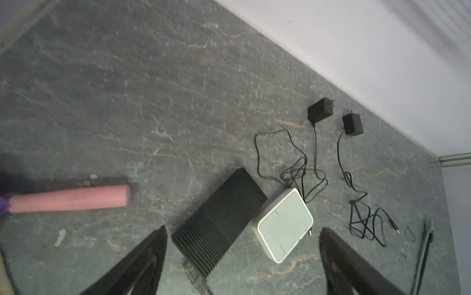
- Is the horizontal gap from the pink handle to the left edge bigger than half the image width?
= no
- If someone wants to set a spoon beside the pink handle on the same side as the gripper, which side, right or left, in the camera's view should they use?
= right
